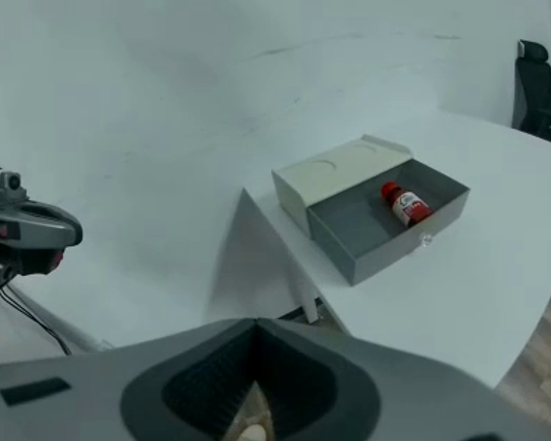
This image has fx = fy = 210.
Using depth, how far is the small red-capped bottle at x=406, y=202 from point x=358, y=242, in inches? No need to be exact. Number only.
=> 4
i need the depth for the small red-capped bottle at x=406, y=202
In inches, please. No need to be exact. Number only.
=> 12
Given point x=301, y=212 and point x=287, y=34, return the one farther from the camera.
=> point x=287, y=34
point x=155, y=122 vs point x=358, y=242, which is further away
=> point x=155, y=122
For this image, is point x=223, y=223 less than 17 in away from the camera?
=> No.
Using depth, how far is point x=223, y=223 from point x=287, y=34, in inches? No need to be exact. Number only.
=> 21
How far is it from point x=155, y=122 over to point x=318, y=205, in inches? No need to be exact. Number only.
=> 15
